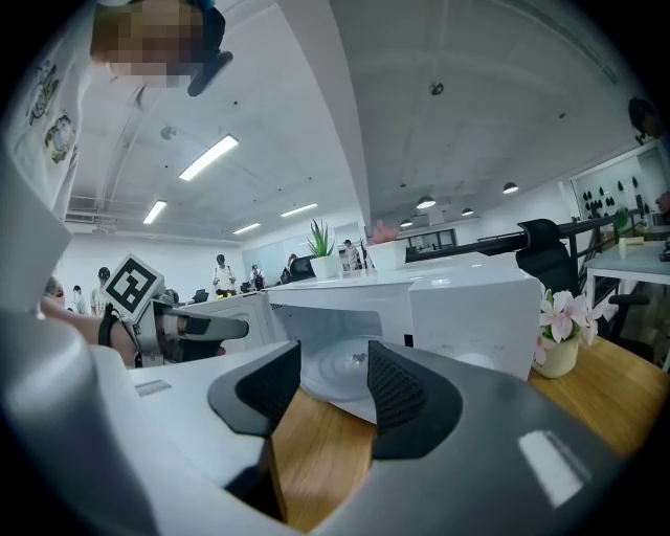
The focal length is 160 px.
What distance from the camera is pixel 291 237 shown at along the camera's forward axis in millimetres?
5323

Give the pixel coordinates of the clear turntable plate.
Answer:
(336, 376)

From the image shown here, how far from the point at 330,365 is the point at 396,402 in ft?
1.108

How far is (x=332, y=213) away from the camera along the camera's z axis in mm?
5192

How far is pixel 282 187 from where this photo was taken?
155.23 inches

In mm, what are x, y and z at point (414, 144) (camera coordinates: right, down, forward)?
(1602, -2427, 2533)

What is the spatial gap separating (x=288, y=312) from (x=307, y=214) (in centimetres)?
532.8

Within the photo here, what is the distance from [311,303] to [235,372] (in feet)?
0.629

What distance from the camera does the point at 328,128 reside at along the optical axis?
2.330 meters

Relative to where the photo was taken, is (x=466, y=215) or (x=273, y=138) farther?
(x=466, y=215)

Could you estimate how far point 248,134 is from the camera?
2.071 m

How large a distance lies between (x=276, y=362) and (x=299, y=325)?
379 millimetres

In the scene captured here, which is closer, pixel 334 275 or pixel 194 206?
pixel 334 275

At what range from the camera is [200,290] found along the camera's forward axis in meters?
3.750

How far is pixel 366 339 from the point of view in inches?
17.57

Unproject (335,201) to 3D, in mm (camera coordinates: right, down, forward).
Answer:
(39, -2064, 4888)

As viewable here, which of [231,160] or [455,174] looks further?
[455,174]

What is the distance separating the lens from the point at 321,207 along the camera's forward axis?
5081 millimetres
